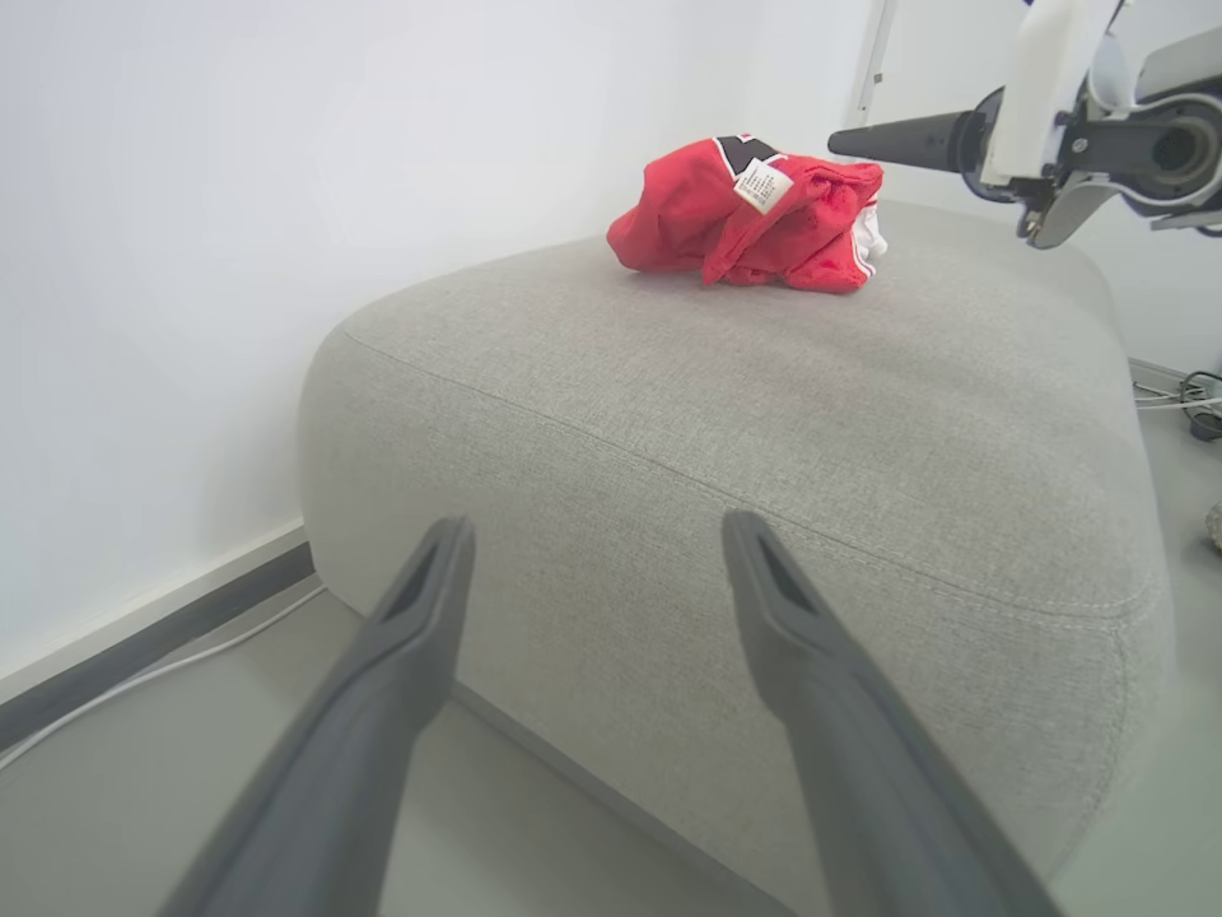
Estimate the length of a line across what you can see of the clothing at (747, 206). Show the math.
Physical size ~ 9.7 cm
Edges: (742, 284), (753, 138)
Size in pixels = sqrt((753 - 742)**2 + (284 - 138)**2) = 146 px
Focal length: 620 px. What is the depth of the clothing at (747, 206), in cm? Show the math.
Distance = focal length * physical size / size in pixels = 620 * 9.7 / 146 = 41.2 cm
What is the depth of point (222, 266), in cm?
50.2
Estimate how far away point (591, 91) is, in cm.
76.5
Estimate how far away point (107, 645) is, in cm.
53.8
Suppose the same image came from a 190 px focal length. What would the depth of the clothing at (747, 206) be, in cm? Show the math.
Distance = focal length * physical size / size in pixels = 190 * 9.7 / 146 = 12.6 cm
